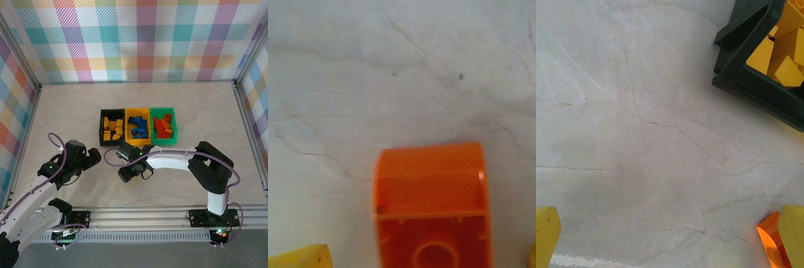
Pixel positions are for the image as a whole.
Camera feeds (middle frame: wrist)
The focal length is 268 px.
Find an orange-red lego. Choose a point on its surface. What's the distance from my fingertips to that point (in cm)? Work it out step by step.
Where the fingertips would meet: pixel (428, 257), depth ~ 9.3 cm
Orange-red lego: pixel (433, 230), depth ~ 7.7 cm
Ahead = object depth - fingertip depth = 7.7 - 9.3 = -1.6 cm
Right of the fingertips ~ 0.1 cm
Down from the fingertips ~ -1.4 cm
Distance = sqrt(ahead**2 + right**2 + down**2) = sqrt((-1.6)**2 + 0.1**2 + (-1.4)**2) = 2.1 cm
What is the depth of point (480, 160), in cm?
7.7
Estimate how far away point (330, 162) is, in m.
0.097
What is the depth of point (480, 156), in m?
0.078
